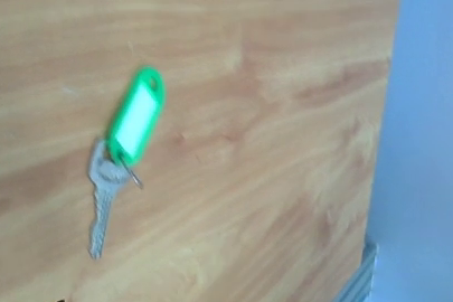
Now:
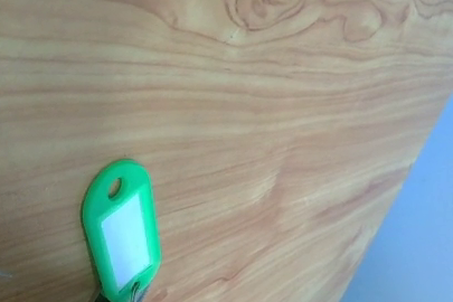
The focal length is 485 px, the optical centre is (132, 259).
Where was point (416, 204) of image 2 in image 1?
[412, 95]
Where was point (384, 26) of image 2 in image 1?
out of view
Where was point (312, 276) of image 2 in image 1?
[321, 161]
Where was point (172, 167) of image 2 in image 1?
[156, 32]
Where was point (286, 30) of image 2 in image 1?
out of view
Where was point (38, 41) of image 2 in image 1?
out of view
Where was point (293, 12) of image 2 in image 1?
out of view
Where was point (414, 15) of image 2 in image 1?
out of view
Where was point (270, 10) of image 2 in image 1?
out of view
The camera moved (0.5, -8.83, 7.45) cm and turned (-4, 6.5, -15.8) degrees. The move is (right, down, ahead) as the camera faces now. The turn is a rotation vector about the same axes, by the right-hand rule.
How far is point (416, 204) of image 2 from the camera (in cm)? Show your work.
In image 1: (412, 95)
Lens distortion: small
Without the rotation = (412, 95) rotated by (4, -6.5, 15.8) degrees = (384, 141)
Parallax in y = 141 − 204 = -63 px
Pixels from centre = 141 − 259 = -118 px
Depth = (focal length × move down − pixels from centre × move ahead) / parallax = (485 × (-8.83) − (-118) × 7.45) / (-63) = (-4282.55 − (-879.1)) / (-63) = -3403.45 / (-63) = 54.0 cm
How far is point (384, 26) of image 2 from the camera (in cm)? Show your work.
In image 1: out of view, so can't triangulate
Depth ≈ 21.3 cm
